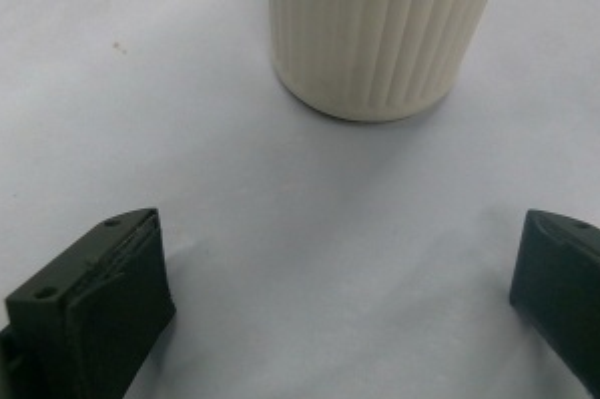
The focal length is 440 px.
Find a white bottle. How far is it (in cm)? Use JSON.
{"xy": [368, 55], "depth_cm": 10.3}
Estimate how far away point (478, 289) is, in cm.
10.5
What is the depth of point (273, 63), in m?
0.129
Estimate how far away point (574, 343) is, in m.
0.075
